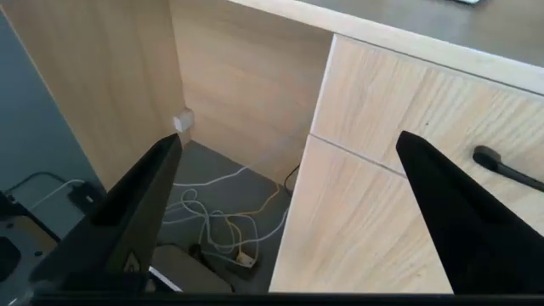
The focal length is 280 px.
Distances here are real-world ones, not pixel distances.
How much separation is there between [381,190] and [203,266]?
829 mm

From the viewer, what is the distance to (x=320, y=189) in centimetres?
44.5

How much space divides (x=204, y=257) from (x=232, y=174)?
0.376m

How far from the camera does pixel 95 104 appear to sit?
0.916m

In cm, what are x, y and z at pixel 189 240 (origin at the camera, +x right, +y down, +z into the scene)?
(-32.4, 34.5, 109.9)

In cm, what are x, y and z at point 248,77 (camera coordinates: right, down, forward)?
(-7.8, -26.1, 95.8)

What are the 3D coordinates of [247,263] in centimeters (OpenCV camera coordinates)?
(-8.7, 41.1, 103.7)

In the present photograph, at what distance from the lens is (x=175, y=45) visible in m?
1.051

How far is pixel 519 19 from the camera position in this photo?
0.266m

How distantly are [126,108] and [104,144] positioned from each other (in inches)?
6.01

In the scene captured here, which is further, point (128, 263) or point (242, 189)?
point (242, 189)

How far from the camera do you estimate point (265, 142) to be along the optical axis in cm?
111.8

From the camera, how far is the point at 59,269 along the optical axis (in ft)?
0.198

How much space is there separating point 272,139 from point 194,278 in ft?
1.885

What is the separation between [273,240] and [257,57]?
0.679 meters

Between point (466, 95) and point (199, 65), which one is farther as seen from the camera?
point (199, 65)

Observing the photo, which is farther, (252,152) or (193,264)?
(252,152)

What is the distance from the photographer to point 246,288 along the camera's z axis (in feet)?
3.263

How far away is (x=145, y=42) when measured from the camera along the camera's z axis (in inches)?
38.08

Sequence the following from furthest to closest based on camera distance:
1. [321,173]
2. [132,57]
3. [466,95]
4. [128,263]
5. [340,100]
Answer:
[132,57], [321,173], [340,100], [466,95], [128,263]

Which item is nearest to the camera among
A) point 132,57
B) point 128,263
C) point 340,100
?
point 128,263

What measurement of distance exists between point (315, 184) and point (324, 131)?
11.4 centimetres

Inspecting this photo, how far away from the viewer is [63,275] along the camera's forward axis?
0.194 ft
